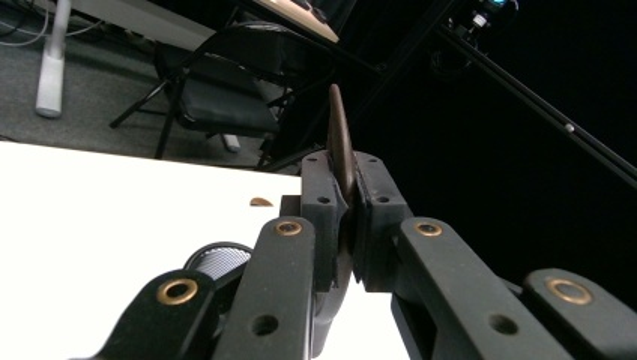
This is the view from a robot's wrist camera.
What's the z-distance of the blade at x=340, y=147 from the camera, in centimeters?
About 10 cm
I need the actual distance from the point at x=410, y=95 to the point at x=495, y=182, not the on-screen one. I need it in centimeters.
About 49 cm
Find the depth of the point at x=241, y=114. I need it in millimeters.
About 1094 mm
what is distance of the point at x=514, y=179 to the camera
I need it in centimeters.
About 107 cm
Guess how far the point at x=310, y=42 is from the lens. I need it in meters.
About 0.87 m
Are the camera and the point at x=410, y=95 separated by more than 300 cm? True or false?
False
